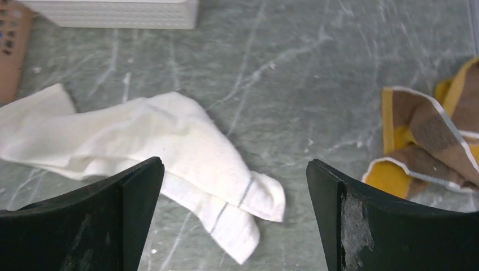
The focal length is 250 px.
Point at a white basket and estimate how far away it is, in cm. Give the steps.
Location: (160, 14)
Edge pixels: (43, 14), (196, 14)
Size in the image = 196 - 43 = 153 px
Actual size ≈ 27.2 cm
Depth = focal length × actual size / size in the image = 250 × 27.2 / 153 = 44.4 cm
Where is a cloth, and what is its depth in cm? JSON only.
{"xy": [82, 145], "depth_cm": 41.1}
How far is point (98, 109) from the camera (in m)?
0.433
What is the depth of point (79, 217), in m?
0.075
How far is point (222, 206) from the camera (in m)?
0.362
